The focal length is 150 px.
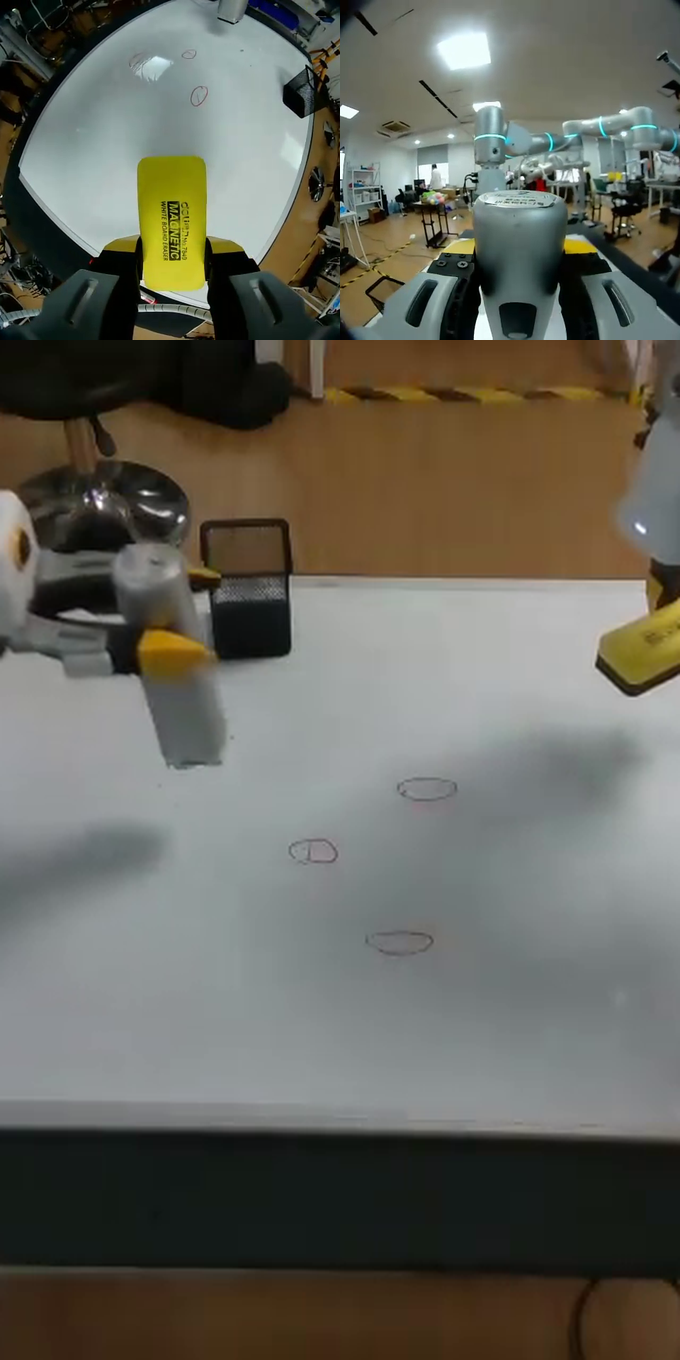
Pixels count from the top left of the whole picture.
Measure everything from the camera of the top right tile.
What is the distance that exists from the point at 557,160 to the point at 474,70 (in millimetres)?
1772

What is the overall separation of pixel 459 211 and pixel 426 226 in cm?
194.4

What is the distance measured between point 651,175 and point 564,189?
10.812ft

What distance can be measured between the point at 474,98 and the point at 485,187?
279.0 cm

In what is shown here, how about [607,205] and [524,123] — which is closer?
[607,205]

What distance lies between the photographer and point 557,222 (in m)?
0.067

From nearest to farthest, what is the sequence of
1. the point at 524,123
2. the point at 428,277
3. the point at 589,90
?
the point at 428,277, the point at 589,90, the point at 524,123

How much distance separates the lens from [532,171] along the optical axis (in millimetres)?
1656

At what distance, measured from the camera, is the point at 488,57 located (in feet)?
5.024

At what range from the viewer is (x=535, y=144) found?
616 millimetres

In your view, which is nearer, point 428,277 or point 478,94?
point 428,277

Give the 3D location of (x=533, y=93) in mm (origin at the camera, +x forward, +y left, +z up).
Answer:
(2663, -427, 1505)

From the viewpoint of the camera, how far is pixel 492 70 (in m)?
1.917

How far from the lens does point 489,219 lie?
0.067m

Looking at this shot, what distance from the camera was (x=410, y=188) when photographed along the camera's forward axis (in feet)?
15.212

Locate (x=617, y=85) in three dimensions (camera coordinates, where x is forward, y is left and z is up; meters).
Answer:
(1.940, -1.958, 1.631)

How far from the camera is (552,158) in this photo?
1.554 m
